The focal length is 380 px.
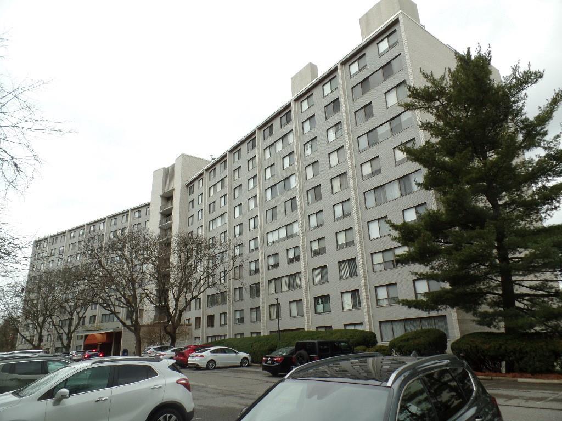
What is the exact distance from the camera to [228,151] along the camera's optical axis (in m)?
52.1

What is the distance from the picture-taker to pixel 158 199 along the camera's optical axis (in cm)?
6712

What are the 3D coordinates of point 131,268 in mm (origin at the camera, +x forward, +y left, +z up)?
(36750, 14280, -5549)

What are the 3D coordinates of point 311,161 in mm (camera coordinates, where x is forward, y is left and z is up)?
(38344, -3046, 4911)

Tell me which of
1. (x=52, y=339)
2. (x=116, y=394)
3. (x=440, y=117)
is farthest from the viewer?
(x=52, y=339)

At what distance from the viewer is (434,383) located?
145 inches

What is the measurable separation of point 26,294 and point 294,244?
110 feet

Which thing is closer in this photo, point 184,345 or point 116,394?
point 116,394

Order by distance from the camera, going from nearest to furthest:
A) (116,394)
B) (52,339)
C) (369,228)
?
(116,394), (369,228), (52,339)

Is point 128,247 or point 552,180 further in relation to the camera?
point 128,247

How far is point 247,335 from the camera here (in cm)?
4188

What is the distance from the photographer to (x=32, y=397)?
241 inches

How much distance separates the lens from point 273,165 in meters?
43.8

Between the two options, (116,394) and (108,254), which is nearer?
(116,394)

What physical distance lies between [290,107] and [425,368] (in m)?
41.2

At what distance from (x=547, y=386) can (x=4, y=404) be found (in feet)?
48.6

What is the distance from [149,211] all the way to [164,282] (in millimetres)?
38573

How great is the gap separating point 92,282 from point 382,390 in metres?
36.9

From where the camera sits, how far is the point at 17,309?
40.2 meters

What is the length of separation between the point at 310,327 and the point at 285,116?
23221 millimetres

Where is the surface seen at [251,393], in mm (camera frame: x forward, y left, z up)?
(13000, 1014, -6223)

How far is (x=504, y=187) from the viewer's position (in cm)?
1745

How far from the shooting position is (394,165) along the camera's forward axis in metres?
29.8
